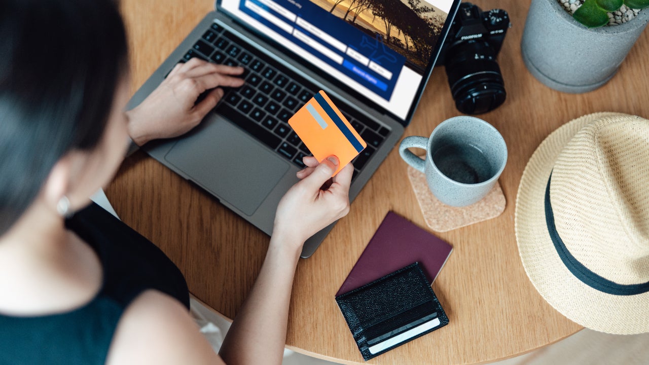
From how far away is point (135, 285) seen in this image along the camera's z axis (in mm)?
587

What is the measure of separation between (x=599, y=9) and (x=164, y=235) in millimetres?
706

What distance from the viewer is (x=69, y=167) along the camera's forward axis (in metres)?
0.43

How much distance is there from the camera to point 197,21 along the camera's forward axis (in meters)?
0.88

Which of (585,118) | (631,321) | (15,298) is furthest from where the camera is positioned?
(585,118)

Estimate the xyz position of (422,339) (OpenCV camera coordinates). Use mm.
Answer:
(139, 225, 664)

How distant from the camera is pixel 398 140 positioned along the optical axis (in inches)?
30.3

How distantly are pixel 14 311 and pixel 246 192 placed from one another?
34 centimetres

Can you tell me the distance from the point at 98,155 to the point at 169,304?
217mm

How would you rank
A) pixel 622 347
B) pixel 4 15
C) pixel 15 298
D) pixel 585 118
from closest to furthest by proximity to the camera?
1. pixel 4 15
2. pixel 15 298
3. pixel 585 118
4. pixel 622 347

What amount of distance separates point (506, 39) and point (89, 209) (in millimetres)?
760

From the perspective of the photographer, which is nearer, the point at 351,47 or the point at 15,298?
the point at 15,298

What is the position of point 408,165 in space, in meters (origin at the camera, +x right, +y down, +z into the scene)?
(0.14, -0.03, 0.77)

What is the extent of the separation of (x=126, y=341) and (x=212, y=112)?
0.40 m

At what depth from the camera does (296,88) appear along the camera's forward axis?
0.79 meters

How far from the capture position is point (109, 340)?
1.78 feet

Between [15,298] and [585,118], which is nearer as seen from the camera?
[15,298]

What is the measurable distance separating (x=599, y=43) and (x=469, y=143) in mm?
225

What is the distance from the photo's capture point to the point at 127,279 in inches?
23.2

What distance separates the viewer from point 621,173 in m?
0.58

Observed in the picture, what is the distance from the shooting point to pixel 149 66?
0.84 metres

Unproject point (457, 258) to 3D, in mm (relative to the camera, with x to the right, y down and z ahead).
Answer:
(202, 116, 707)

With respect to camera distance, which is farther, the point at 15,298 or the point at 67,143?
the point at 15,298
